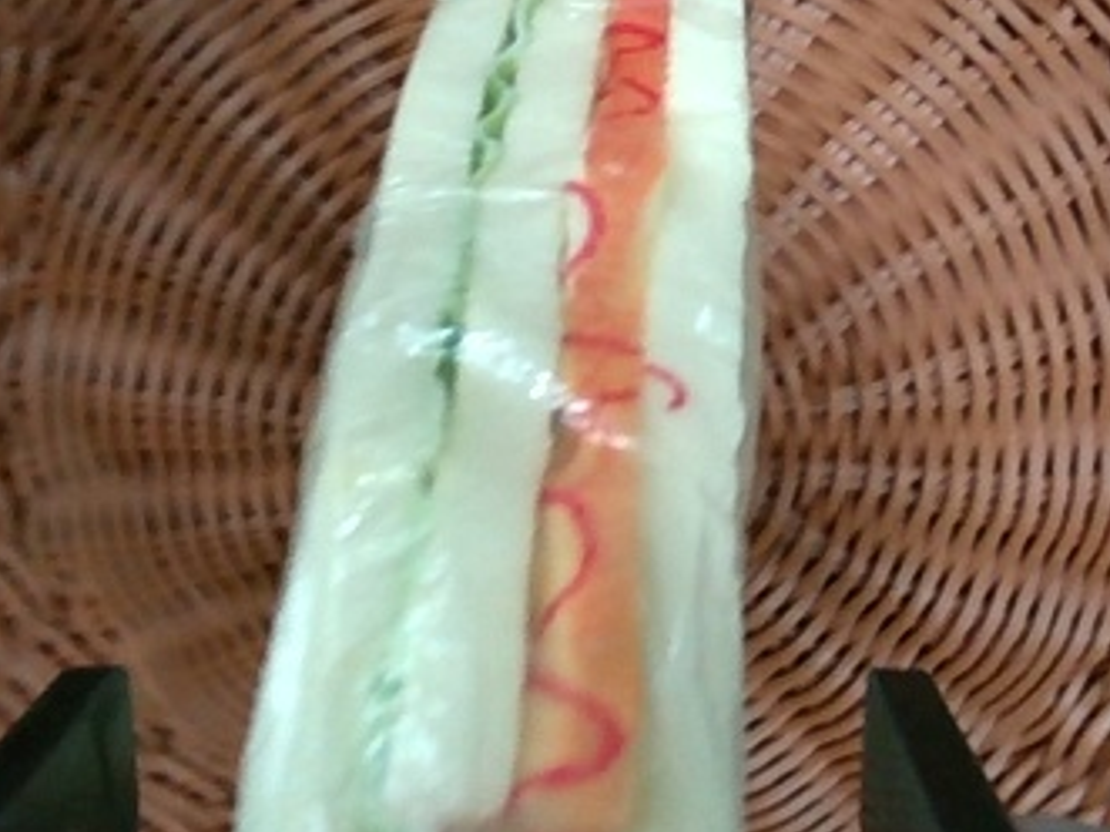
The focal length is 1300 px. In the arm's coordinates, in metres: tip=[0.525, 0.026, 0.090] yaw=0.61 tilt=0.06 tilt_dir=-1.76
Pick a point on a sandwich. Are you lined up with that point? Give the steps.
Sandwich: pixel (528, 501)
Spot straight below the gripper: (509, 695)
Offset right in the image ≈ 0.004 m
Offset up in the image ≈ 0.032 m
Image right, in the arm's axes = (cos(yaw), sin(yaw)) = (cos(0.61), sin(0.61)) = (0.820, 0.573)
Image up, in the arm's axes = (-sin(yaw), cos(yaw)) = (-0.573, 0.820)
Move = offset right · image right + offset up · image up = 0.004 · (0.820, 0.573) + 0.032 · (-0.573, 0.820) = (-0.015, 0.029) m
New position = tip + move = (0.525, 0.026) + (-0.015, 0.029) = (0.510, 0.055) m
Distance to move = √((-0.015)² + 0.029²) = 0.033 m
Lined up (within 0.02 m)? 0.033 ≥ 0.02, so no
